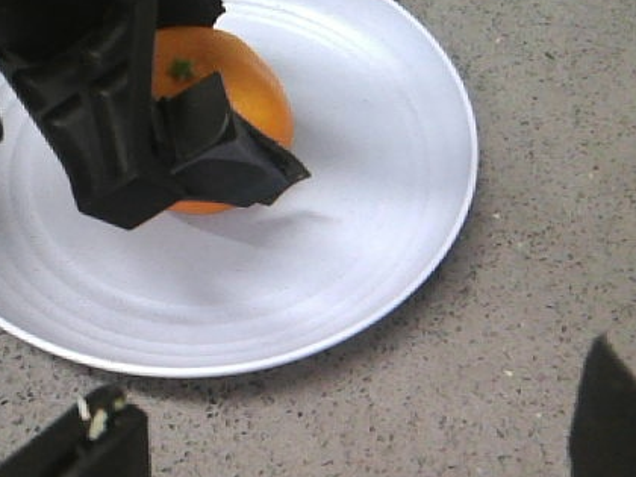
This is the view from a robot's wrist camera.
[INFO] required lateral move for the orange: Left.
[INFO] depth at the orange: 0.278 m.
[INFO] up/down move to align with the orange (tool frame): Up by 0.034 m.
